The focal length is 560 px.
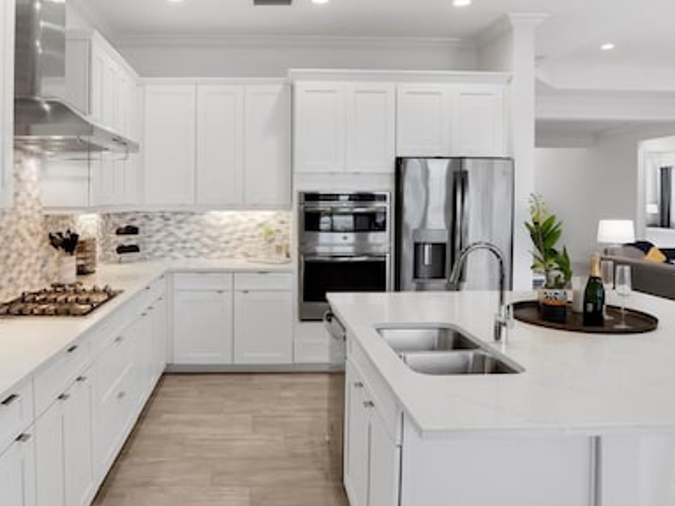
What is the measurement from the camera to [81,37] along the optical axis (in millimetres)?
3211

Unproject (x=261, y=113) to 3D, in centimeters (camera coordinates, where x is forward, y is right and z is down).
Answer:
(462, -65, -119)

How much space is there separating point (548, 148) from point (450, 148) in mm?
7438

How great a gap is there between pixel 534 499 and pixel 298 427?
2.04 metres

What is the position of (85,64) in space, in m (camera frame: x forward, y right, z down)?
(3.23, -1.58, -1.18)

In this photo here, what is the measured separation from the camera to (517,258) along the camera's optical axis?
15.8 feet

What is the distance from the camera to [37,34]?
95.8 inches

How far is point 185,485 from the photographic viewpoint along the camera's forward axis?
9.33 ft

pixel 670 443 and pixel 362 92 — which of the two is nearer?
pixel 670 443

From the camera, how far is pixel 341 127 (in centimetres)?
453

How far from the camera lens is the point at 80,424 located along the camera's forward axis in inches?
89.3

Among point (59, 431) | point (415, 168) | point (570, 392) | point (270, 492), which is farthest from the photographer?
point (415, 168)

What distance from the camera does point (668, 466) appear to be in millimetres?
2168

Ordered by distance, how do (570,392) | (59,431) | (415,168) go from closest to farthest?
(570,392) < (59,431) < (415,168)

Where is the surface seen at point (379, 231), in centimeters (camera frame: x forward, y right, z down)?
(461, 32, -18)

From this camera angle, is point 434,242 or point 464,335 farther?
point 434,242

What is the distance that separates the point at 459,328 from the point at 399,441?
2.54 feet

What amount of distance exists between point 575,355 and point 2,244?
2.74 meters

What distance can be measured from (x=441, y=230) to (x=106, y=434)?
9.62ft

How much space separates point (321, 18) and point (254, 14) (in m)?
0.55

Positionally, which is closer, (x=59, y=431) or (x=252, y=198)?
(x=59, y=431)

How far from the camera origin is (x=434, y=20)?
458cm

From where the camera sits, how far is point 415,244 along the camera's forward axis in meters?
4.58
